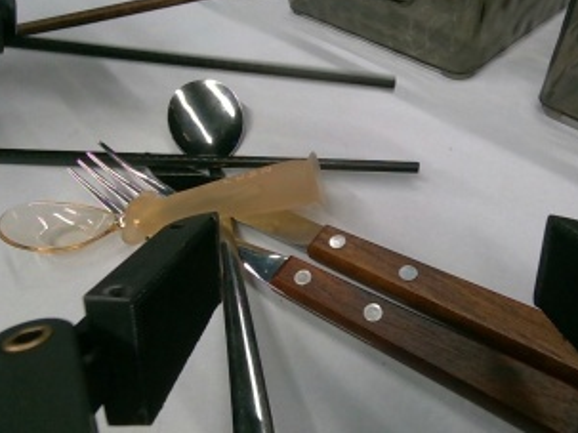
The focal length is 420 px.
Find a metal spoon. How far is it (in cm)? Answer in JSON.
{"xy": [206, 128], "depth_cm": 20.0}
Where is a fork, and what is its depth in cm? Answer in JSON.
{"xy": [243, 399], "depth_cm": 11.8}
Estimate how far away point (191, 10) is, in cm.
31.3
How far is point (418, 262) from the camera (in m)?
0.136
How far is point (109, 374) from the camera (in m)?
0.061
